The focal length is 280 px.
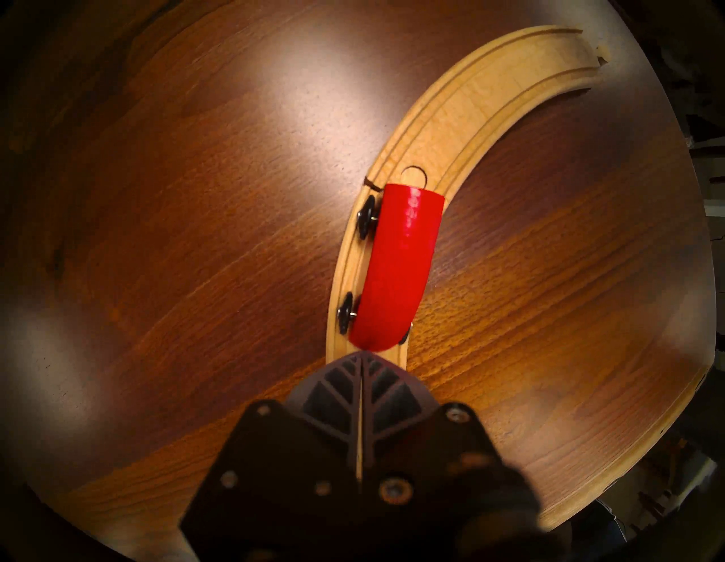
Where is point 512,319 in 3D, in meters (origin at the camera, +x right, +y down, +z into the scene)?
(0.085, 0.021, 0.149)

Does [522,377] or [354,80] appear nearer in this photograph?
[354,80]

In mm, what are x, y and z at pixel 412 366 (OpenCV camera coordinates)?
(28, 46, 149)

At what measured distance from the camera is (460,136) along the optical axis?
12.1cm

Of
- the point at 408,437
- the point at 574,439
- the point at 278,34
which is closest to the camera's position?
the point at 408,437

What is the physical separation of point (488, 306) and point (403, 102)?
0.376ft

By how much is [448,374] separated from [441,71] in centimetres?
16.1

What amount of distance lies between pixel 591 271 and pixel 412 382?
0.457 feet

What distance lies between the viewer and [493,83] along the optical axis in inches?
4.65

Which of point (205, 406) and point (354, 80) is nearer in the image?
point (354, 80)

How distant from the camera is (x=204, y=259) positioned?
0.13m

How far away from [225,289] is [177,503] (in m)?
0.16

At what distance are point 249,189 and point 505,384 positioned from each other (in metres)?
0.18

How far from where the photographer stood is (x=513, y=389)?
15.7 centimetres

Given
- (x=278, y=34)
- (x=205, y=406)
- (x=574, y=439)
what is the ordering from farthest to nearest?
(x=574, y=439) > (x=205, y=406) > (x=278, y=34)

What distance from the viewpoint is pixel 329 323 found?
0.14m

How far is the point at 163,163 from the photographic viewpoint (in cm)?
12.3

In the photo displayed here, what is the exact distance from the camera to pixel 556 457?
170 mm

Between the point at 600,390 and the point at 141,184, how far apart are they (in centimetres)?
30.8

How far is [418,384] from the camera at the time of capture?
0.09 metres

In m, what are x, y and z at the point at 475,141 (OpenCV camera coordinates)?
(0.054, -0.067, 0.124)

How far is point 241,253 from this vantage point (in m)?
0.13
